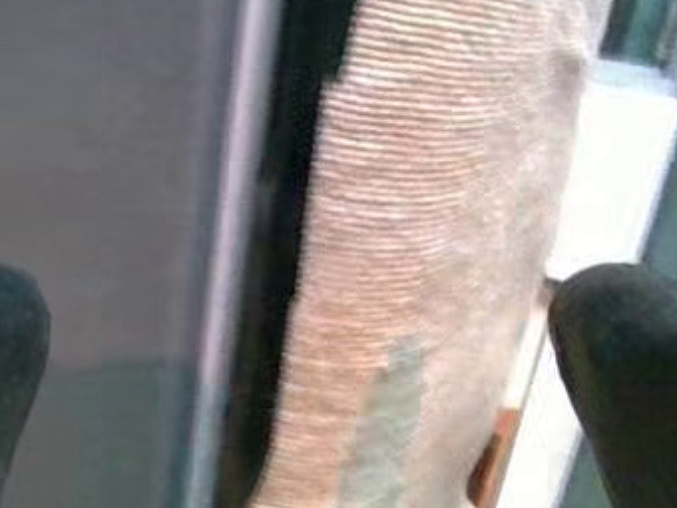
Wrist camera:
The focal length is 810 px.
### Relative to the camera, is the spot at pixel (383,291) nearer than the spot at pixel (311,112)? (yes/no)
No.

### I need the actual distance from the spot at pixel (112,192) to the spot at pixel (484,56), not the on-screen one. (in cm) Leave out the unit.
7.7

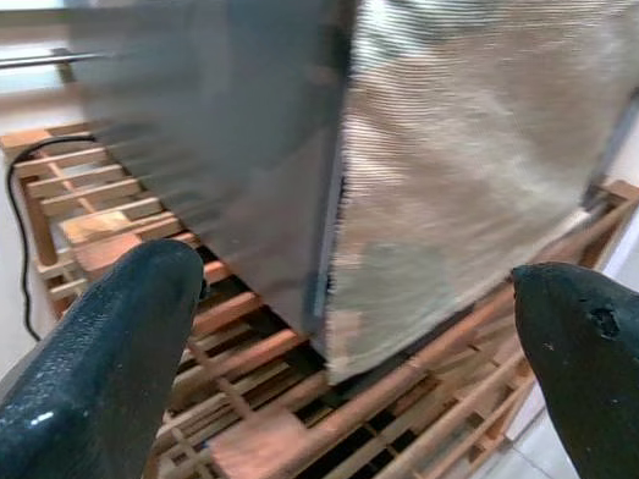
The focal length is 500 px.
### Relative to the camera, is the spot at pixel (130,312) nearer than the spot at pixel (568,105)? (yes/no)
Yes.

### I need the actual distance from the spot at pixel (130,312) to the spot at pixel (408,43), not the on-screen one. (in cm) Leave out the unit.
16.2

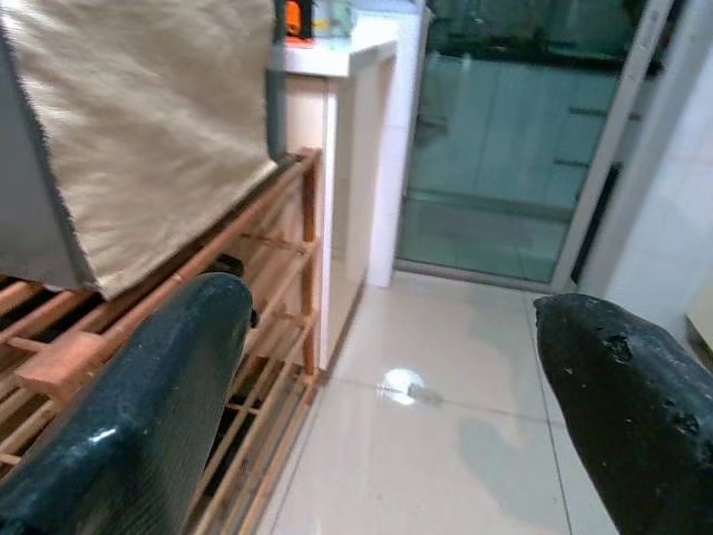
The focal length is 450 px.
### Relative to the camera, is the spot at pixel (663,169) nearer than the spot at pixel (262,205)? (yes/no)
No.

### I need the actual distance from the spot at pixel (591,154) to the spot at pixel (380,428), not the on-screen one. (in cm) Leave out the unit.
95.3

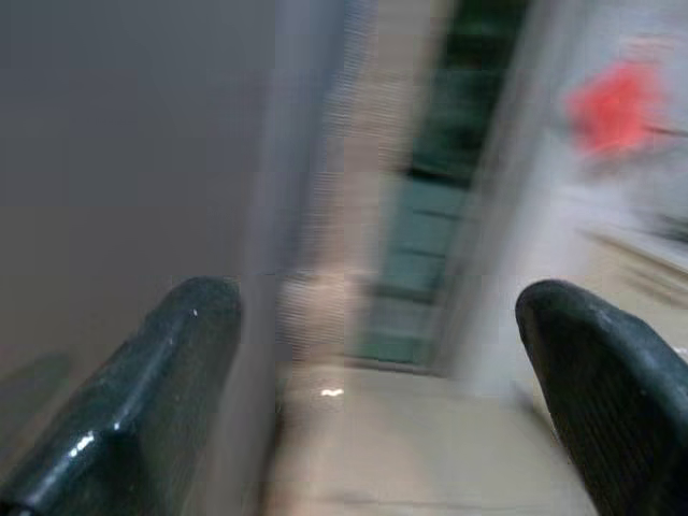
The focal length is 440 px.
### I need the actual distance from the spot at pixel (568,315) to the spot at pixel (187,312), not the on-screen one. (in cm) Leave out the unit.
6.9

